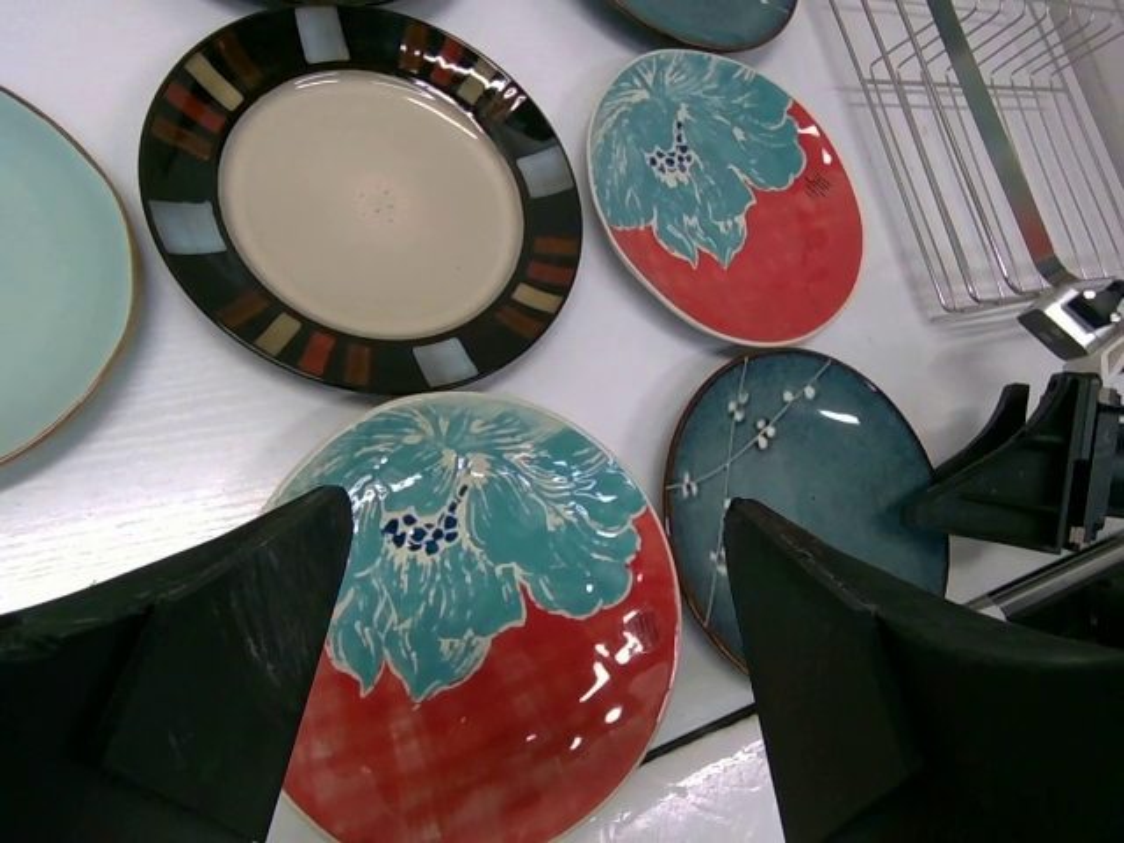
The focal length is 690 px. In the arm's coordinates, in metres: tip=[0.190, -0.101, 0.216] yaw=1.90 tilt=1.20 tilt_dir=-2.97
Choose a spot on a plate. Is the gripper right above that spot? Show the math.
Plate: at (360, 197)
Spot straight below the gripper: (388, 572)
Gap right in the picture ≈ -0.032 m
Gap up in the picture ≈ 0.195 m
Picture right, in the arm's axes = (cos(yaw), sin(yaw)) = (cos(1.90), sin(1.90)) = (-0.323, 0.946)
Picture up, in the arm's axes = (-sin(yaw), cos(yaw)) = (-0.946, -0.323)
Move = gap right * picture right + gap up * picture up = -0.032 * (-0.323, 0.946) + 0.195 * (-0.946, -0.323) = (-0.174, -0.093) m
New position = tip + move = (0.190, -0.101) + (-0.174, -0.093) = (0.016, -0.194) m
Length of the move = sqrt((-0.174)^2 + (-0.093)^2) = 0.197 m
Lined up (within 0.02 m)? 0.197 >= 0.02, so no
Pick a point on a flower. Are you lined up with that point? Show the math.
Flower: at (692, 130)
Spot straight below the gripper: (388, 572)
Gap right in the picture ≈ 0.178 m
Gap up in the picture ≈ 0.303 m
Picture right, in the arm's axes = (cos(yaw), sin(yaw)) = (cos(1.90), sin(1.90)) = (-0.323, 0.946)
Picture up, in the arm's axes = (-sin(yaw), cos(yaw)) = (-0.946, -0.323)
Move = gap right * picture right + gap up * picture up = 0.178 * (-0.323, 0.946) + 0.303 * (-0.946, -0.323) = (-0.344, 0.071) m
New position = tip + move = (0.190, -0.101) + (-0.344, 0.071) = (-0.154, -0.030) m
Length of the move = sqrt((-0.344)^2 + 0.071^2) = 0.351 m
Lined up (within 0.02 m)? 0.351 >= 0.02, so no
